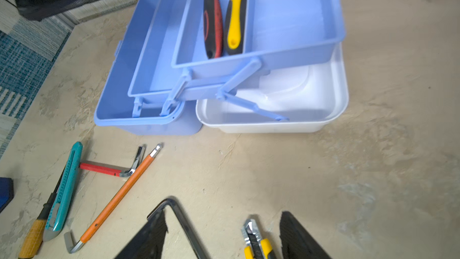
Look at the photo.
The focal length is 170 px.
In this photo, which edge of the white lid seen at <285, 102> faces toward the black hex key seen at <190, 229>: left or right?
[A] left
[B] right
A

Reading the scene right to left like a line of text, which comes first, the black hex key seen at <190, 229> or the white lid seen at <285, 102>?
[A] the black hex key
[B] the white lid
B

